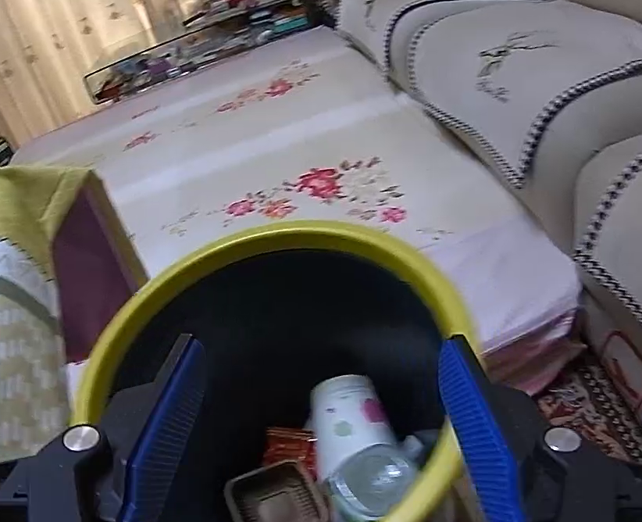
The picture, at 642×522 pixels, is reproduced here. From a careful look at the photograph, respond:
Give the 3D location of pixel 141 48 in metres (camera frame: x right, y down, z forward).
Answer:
(-1.038, -1.205, 2.437)

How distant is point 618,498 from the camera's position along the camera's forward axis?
6.4cm

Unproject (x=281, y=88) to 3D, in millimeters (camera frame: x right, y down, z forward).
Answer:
(-149, -644, 1719)

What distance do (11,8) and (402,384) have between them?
9.507ft

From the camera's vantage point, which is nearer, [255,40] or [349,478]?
[349,478]

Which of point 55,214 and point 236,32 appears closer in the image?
point 55,214

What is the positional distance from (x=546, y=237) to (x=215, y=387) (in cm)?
74.2

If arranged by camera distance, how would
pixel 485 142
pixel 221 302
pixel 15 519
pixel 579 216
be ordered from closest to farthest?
pixel 15 519, pixel 221 302, pixel 579 216, pixel 485 142

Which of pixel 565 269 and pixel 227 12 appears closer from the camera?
pixel 565 269

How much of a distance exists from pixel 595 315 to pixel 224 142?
1209mm

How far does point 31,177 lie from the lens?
43.2cm

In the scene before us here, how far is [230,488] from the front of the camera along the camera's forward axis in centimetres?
35.3

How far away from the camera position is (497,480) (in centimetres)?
7.5

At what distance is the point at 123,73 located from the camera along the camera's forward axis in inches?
89.61

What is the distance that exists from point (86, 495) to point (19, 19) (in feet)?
9.787

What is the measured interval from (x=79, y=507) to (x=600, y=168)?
2.482 feet

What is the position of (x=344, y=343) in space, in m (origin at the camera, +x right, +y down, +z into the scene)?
(0.017, 0.063, 0.362)

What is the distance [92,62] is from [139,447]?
9.582 feet

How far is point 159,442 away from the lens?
0.278 ft

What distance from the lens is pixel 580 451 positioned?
0.072 meters

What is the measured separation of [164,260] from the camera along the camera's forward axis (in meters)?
1.137

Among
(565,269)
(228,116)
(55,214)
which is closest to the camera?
(55,214)

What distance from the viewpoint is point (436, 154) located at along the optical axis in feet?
3.817
